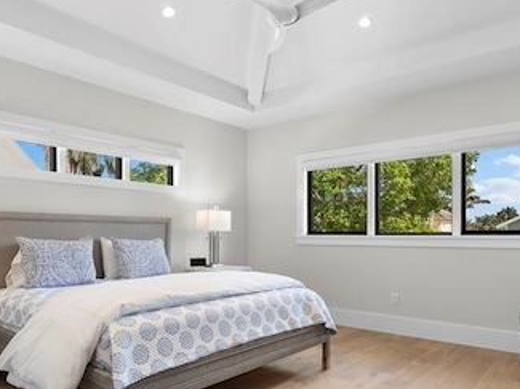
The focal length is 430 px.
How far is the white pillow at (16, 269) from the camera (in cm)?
352.6
